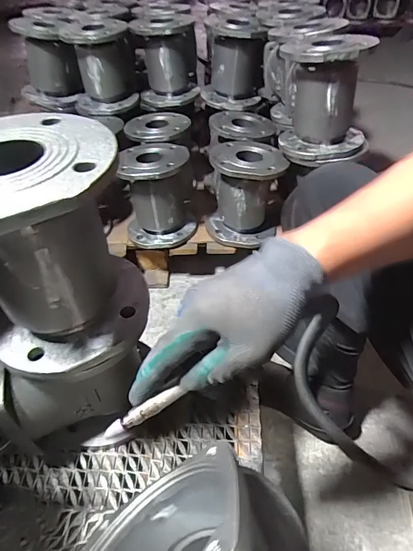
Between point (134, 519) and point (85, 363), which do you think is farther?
point (85, 363)

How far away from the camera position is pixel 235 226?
0.951 m

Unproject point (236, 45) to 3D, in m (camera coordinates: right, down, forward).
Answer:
(0.073, -0.552, 0.902)

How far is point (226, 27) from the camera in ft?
2.946

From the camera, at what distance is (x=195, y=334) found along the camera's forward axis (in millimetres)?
290

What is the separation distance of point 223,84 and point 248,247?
1.498ft

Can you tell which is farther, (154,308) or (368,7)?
(368,7)

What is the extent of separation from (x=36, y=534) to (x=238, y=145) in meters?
0.830

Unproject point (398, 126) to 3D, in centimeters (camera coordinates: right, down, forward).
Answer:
(85.8, -66.5, 168.5)

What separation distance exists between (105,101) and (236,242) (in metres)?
0.544

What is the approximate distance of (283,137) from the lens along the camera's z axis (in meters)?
0.887

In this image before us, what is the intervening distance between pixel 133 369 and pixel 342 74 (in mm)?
667

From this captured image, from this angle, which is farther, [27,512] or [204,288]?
[27,512]

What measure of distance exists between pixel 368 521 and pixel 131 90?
115.7cm

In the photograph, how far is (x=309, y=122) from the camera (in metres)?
0.795

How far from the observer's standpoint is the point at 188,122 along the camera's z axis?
1.011 metres

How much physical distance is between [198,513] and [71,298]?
22.9 cm

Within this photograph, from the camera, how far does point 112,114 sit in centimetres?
105.1

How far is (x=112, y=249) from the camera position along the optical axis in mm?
948

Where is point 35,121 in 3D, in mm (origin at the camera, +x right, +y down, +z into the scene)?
(-165, -149, 361)

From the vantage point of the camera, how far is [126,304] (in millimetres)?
444

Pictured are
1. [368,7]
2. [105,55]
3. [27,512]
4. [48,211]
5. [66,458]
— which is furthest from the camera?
[368,7]

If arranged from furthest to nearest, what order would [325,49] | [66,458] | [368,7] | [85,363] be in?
[368,7] → [325,49] → [66,458] → [85,363]
